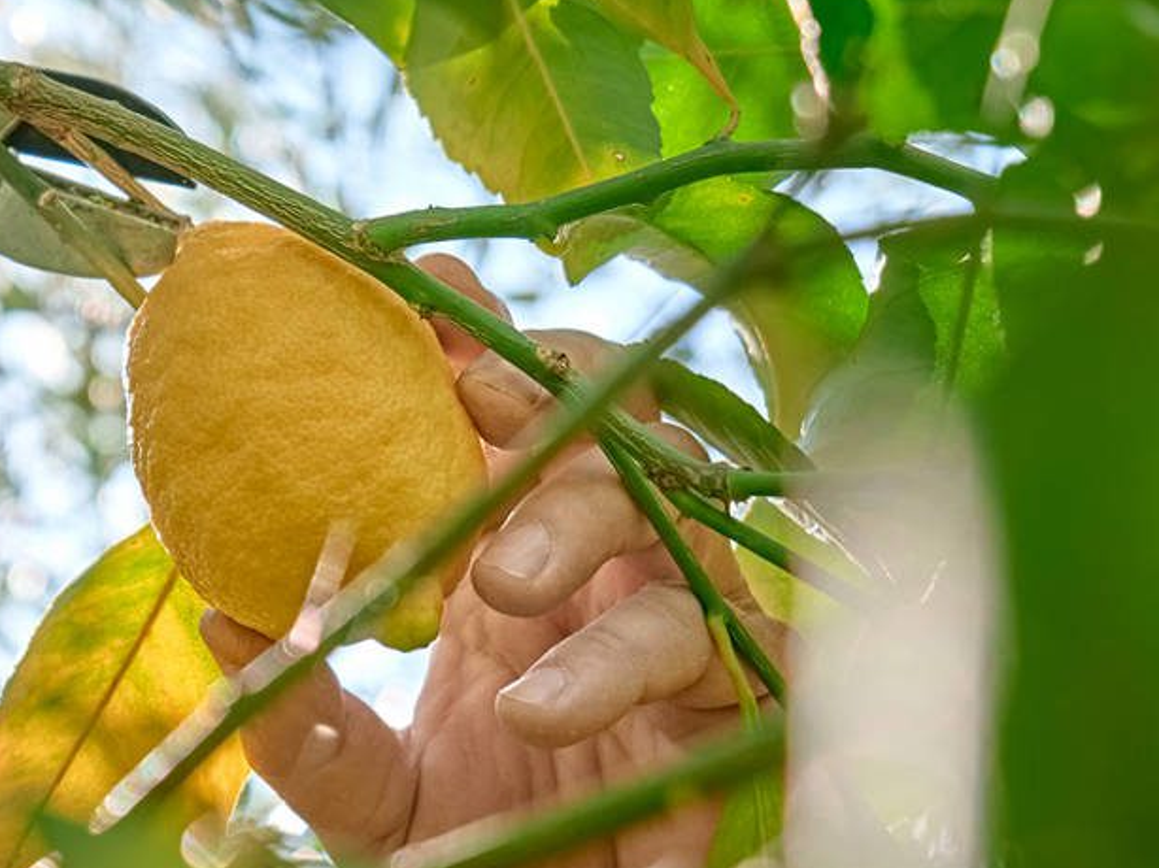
how long is the lemon at <289, 423>

7.9 cm

Give me the depth of the lemon at <289, 423>.

53.2 cm

